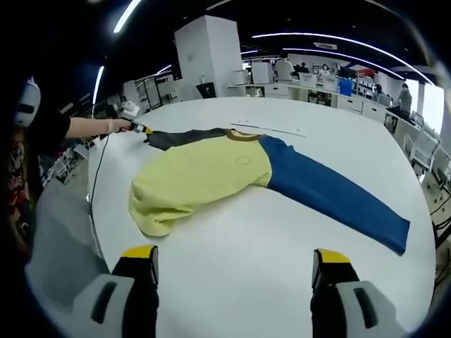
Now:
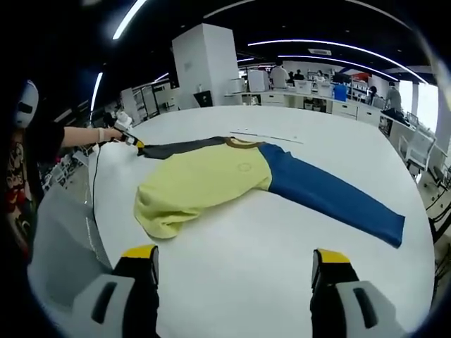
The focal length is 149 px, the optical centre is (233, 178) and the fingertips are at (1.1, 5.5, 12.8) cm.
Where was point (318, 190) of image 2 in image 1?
[320, 188]
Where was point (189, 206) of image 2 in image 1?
[182, 203]
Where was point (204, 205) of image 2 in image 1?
[199, 201]
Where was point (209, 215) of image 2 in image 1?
[205, 212]
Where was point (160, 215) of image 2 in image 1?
[153, 212]
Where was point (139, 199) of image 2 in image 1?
[134, 194]
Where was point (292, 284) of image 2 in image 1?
[291, 283]
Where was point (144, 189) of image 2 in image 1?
[138, 183]
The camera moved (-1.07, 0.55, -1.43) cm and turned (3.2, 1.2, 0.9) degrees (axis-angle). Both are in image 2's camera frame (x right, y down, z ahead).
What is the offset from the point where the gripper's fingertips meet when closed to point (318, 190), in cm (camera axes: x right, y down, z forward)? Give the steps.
In image 1: (320, 188)
Lens distortion: too large to triangulate
Depth ~ 25.4 cm
Right of the camera ~ 16.6 cm
Down from the camera ~ 2.3 cm
Offset = (right, down, depth) - fingertips = (16.6, 2.3, 25.4) - (1.1, 5.5, 12.8) = (15.5, -3.2, 12.6) cm
If I closed now, would that point be between the fingertips? no
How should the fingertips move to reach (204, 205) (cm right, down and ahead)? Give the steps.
In image 1: (199, 201)
Lens distortion: small
Corrected for the turn = (199, 201) rotated by (-3.2, -1.2, -0.9) degrees = (196, 210)
Disparity in x = 196 - 204 = -8 px, too small to triangulate
Depth ~ 24.5 cm
Right of the camera = (x - centre x) * depth / focal length = (204 - 233) * 24.5 / 149 = -4.8 cm
Down from the camera = (y - centre y) * depth / focal length = (205 - 178) * 24.5 / 149 = 4.4 cm
Offset = (right, down, depth) - fingertips = (-4.8, 4.4, 24.5) - (1.1, 5.5, 12.8) = (-5.9, -1.1, 11.7) cm
If I closed now, would that point be between the fingertips? no
